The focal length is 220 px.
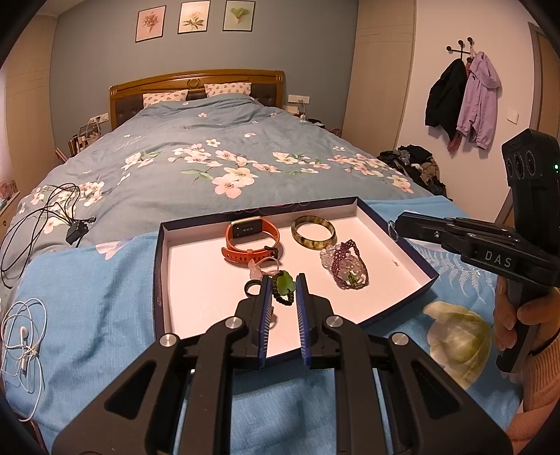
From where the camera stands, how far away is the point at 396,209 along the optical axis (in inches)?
14.81

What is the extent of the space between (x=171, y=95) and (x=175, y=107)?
0.230 metres

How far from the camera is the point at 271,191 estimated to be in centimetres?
52.2

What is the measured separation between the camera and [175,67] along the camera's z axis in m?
1.483

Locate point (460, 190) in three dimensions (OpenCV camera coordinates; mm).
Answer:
(1363, -273, 1216)

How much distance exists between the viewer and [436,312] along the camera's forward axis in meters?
0.197

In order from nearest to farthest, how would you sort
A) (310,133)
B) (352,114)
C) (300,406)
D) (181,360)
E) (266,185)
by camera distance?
(181,360)
(300,406)
(266,185)
(310,133)
(352,114)

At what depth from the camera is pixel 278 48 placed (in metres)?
1.685

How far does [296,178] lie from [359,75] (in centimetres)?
225.2

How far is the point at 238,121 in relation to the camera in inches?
54.35

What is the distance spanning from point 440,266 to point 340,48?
2675 mm

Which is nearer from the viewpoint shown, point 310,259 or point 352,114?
point 310,259

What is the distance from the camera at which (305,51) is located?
1.771m

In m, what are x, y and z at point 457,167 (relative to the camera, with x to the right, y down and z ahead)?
(1.345, -0.446, 1.203)

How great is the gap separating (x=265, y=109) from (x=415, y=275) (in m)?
1.824

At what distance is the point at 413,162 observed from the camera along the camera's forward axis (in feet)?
4.645

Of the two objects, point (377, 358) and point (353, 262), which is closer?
point (377, 358)

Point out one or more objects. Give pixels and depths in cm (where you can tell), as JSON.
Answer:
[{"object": "purple bead bracelet", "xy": [345, 268]}, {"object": "black ring", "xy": [252, 287]}, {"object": "green-brown bangle", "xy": [313, 233]}, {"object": "charger", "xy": [75, 233]}, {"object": "shallow dark-rimmed tray", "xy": [159, 266], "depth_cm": 19.7}, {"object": "orange watch", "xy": [250, 242], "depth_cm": 27.4}]
